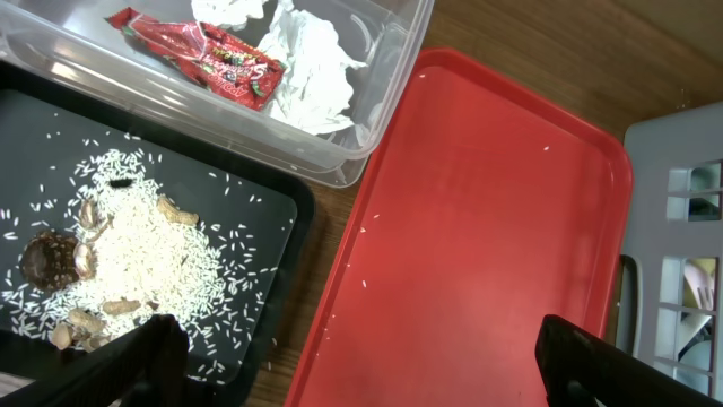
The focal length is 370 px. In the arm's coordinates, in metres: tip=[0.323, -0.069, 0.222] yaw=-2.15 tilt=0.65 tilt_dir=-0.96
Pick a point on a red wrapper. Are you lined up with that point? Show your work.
Red wrapper: at (217, 60)
Spot straight below the gripper: (289, 280)
Offset right in the picture: about -0.067 m
Offset up in the picture: about 0.179 m
Picture right, in the arm's axes = (cos(yaw), sin(yaw)) = (cos(-2.15), sin(-2.15)) = (-0.547, -0.837)
Picture up, in the arm's axes = (-sin(yaw), cos(yaw)) = (0.837, -0.547)
Move = offset right * picture right + offset up * picture up = -0.067 * (-0.547, -0.837) + 0.179 * (0.837, -0.547) = (0.186, -0.042) m
Target = tip + move = (0.323, -0.069) + (0.186, -0.042) = (0.509, -0.111) m
Length of the move = sqrt(0.186^2 + (-0.042)^2) = 0.191 m
Lined up (within 0.02 m)? 0.191 >= 0.02, so no
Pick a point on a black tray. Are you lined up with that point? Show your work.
Black tray: at (34, 97)
Spot straight below the gripper: (289, 280)
Offset right in the picture: about -0.198 m
Offset up in the picture: about 0.138 m
Picture right, in the arm's axes = (cos(yaw), sin(yaw)) = (cos(-2.15), sin(-2.15)) = (-0.547, -0.837)
Picture up, in the arm's axes = (-sin(yaw), cos(yaw)) = (0.837, -0.547)
Move = offset right * picture right + offset up * picture up = -0.198 * (-0.547, -0.837) + 0.138 * (0.837, -0.547) = (0.224, 0.090) m
Target = tip + move = (0.323, -0.069) + (0.224, 0.090) = (0.547, 0.021) m
Length of the move = sqrt(0.224^2 + 0.090^2) = 0.241 m
Lined up (within 0.02 m)? 0.241 >= 0.02, so no
